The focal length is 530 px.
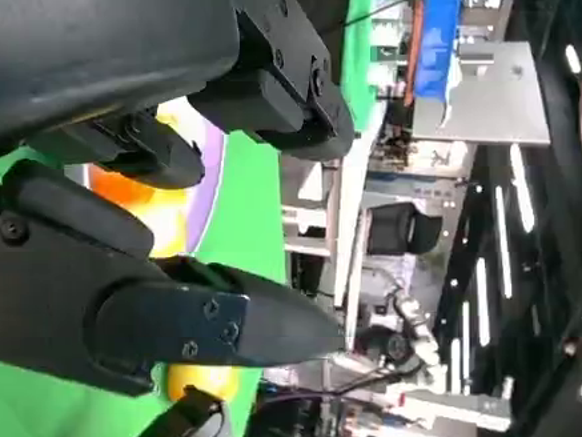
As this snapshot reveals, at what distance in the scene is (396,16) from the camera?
3.524ft

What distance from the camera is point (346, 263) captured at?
5.665 ft

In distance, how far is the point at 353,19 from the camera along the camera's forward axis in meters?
1.03

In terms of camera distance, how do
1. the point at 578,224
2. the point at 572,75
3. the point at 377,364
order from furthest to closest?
the point at 572,75 > the point at 578,224 > the point at 377,364

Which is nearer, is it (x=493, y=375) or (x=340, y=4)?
(x=340, y=4)

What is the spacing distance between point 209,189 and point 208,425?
0.18 m

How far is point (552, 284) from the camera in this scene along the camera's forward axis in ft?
17.94

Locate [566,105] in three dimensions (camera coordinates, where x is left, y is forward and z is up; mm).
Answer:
(-3073, 6069, 1268)

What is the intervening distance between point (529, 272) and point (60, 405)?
618.7cm

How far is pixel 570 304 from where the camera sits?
16.655 feet

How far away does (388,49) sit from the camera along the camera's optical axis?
1.18m

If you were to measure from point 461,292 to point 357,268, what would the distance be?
359.5 centimetres

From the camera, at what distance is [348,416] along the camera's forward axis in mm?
3296

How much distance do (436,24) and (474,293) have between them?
5332 mm

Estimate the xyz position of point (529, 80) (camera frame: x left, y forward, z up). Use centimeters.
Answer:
(-70.3, 160.0, 41.1)

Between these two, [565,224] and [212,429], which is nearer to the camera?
[212,429]

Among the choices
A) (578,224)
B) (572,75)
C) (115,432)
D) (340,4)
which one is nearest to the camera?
(115,432)

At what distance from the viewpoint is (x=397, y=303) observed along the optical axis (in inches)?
102.21

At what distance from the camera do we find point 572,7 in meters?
5.97

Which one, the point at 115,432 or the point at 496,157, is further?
the point at 496,157

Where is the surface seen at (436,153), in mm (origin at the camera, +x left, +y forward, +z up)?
(-1664, 6201, 751)

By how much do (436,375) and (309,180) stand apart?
3.697ft

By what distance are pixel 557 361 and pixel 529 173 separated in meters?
2.13
